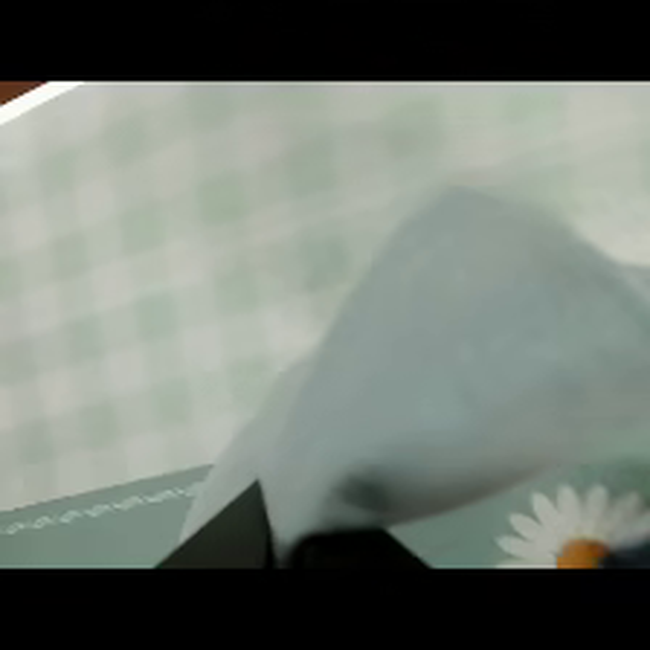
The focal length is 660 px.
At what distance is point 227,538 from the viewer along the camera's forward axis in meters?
0.145

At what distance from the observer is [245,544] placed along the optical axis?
5.62 inches

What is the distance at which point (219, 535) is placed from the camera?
0.147 m
